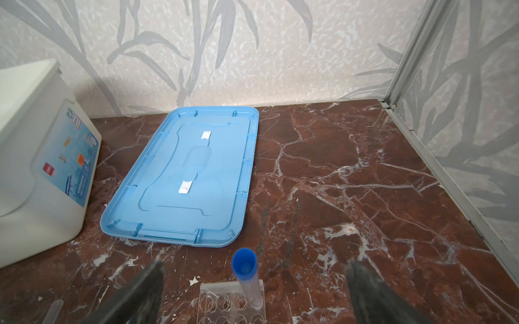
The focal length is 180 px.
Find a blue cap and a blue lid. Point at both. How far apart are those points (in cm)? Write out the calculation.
Blue cap: pixel (244, 263), depth ≈ 11.5 cm
Blue lid: pixel (179, 201), depth ≈ 33.0 cm
Offset in the image plane ≈ 12.7 cm
Depth offset = 33.0 − 11.5 = 21.5 cm
Straight-line distance = √(offset in the image plane² + depth offset²) = √(12.7² + 21.5²) = 25.0 cm
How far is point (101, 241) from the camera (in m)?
0.303
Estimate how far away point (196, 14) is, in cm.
40.3
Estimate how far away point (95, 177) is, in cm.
39.4
